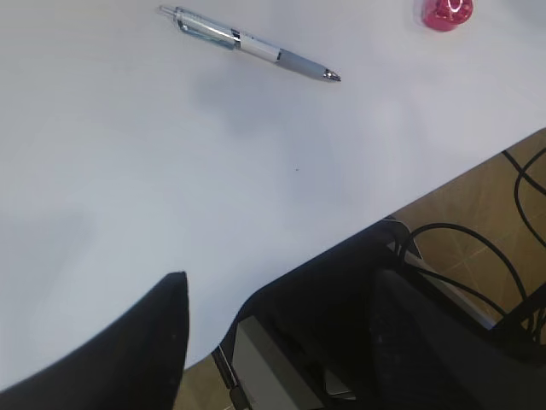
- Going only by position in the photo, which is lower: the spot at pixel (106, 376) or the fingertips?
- In the photo, the spot at pixel (106, 376) appears lower than the fingertips.
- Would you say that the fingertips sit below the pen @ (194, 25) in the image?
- Yes.
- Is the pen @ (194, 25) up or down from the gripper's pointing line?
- It's up in the gripper's frame.
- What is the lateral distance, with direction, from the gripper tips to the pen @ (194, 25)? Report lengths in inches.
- 2.5 inches to the left, roughly.
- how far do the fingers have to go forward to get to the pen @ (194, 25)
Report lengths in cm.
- 24.3 centimeters or so.
